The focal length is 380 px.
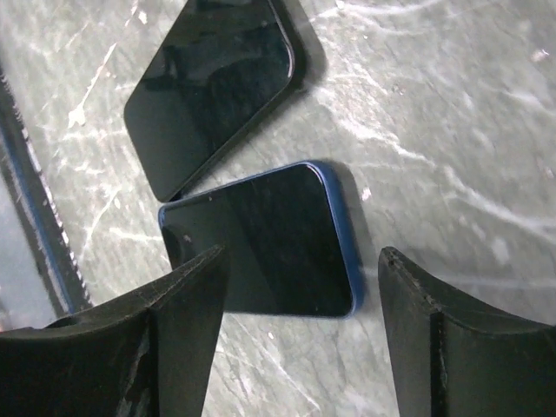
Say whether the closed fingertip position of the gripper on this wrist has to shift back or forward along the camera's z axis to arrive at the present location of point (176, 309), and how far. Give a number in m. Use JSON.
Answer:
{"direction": "back", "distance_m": 0.051}

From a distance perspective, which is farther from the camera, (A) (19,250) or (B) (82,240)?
(A) (19,250)

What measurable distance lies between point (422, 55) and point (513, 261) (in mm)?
77

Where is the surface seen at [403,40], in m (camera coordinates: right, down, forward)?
(0.044, -0.059, 0.128)

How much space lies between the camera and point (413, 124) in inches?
5.20

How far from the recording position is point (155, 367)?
0.086m

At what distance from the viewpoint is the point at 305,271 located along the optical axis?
0.172 meters

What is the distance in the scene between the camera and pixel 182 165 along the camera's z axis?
0.225 meters

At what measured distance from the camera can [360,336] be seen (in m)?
0.170

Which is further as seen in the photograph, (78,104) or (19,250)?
(19,250)

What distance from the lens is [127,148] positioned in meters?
0.280

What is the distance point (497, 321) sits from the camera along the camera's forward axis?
7.0 cm

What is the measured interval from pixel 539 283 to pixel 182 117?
0.605 feet

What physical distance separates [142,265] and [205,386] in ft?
0.648

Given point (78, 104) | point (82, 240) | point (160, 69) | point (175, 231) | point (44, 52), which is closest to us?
point (160, 69)

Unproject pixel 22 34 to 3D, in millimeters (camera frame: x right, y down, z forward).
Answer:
(-231, -158, 366)

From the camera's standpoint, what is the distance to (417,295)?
8.9 centimetres

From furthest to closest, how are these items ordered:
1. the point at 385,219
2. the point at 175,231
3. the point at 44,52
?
the point at 44,52, the point at 175,231, the point at 385,219

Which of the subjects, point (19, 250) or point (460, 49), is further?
point (19, 250)

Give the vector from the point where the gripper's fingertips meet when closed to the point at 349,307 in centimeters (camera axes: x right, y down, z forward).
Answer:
(2.0, 2.4, 0.8)

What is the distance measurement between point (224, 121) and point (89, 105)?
0.171 m

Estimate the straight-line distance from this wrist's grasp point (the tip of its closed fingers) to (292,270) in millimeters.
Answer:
31

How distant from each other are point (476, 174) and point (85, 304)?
0.407 meters

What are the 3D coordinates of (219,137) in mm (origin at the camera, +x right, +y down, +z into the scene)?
(-29, -36, 196)

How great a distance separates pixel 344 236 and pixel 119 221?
221 millimetres

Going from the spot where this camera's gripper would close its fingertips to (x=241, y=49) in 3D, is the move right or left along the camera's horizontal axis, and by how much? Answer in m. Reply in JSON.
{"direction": "left", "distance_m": 0.027}

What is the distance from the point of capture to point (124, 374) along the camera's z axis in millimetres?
73
